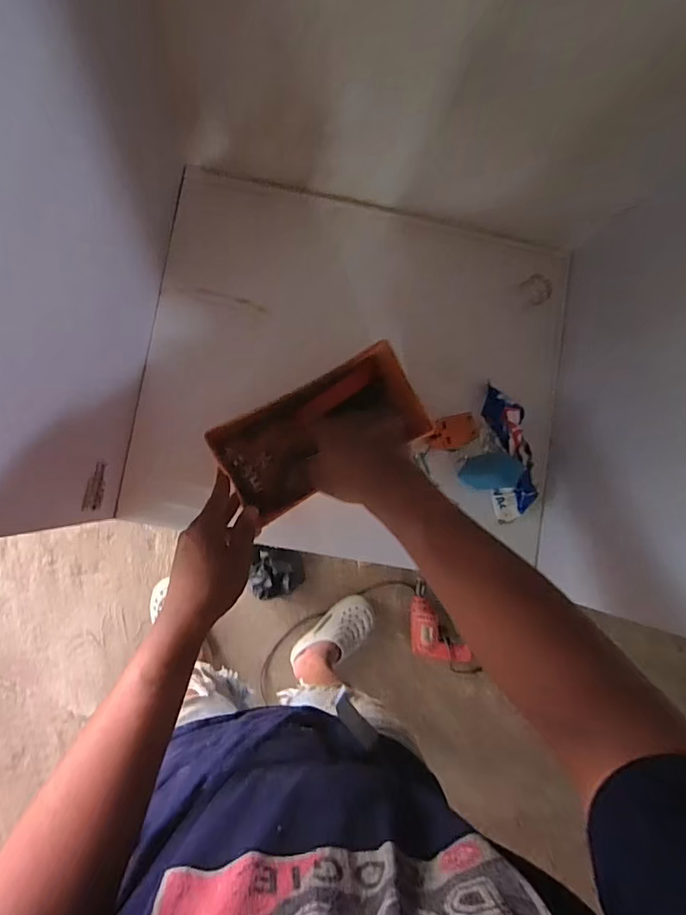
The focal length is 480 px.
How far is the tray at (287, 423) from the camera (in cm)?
58.0
